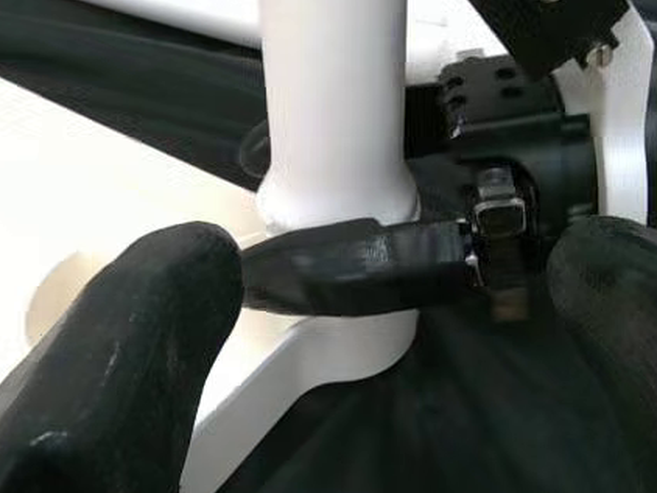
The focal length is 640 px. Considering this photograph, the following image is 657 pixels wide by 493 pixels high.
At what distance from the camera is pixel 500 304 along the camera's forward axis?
175 mm

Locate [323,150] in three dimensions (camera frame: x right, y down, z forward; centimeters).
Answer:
(-0.1, -2.6, 17.2)

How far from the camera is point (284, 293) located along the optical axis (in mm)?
169

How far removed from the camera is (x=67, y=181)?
0.940ft

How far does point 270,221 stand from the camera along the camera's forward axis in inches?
7.78

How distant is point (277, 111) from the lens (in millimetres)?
177

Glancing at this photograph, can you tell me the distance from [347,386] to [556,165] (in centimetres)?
10.9

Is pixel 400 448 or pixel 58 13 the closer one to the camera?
pixel 400 448

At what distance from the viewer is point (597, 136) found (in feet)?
0.496

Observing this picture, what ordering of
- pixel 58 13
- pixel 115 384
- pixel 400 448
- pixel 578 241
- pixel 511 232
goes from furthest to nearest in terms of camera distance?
pixel 58 13 → pixel 400 448 → pixel 511 232 → pixel 578 241 → pixel 115 384

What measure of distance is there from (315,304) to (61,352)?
0.349 feet

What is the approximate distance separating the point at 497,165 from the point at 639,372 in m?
0.090

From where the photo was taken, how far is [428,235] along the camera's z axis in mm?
162

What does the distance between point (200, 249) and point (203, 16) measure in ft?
1.113

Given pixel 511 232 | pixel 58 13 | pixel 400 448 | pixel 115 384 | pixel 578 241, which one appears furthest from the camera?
pixel 58 13

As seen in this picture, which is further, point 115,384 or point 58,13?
point 58,13

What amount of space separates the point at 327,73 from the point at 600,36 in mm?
66

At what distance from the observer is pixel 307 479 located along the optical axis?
20.1 centimetres

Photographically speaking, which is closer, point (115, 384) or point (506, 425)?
point (115, 384)

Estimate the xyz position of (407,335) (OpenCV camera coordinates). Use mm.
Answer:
(27, 31, 222)

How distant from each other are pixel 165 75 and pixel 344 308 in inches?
10.67

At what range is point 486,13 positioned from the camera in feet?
0.435

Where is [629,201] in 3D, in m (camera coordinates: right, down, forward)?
(0.073, -0.011, 0.151)
